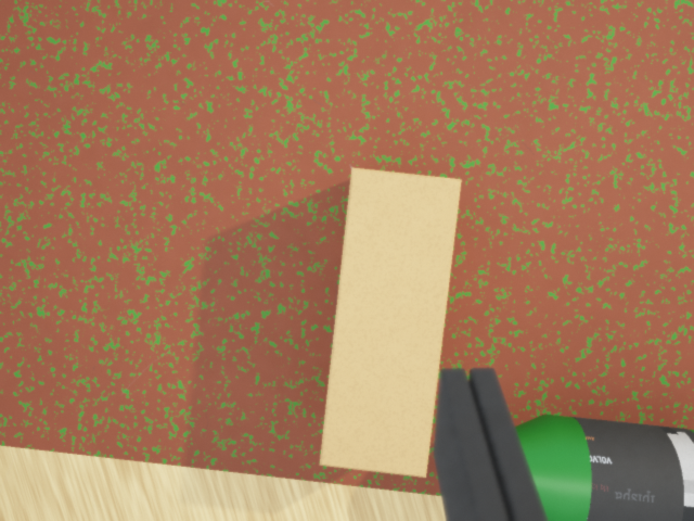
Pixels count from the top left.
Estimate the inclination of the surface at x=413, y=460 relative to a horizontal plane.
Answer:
0 degrees.
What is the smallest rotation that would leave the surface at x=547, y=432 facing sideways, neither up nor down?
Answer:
21 degrees.
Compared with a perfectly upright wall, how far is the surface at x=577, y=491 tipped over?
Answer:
81 degrees.
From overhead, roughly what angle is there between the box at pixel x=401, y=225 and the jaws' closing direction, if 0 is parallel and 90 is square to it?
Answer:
83 degrees.
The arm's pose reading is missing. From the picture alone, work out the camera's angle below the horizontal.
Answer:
87 degrees.
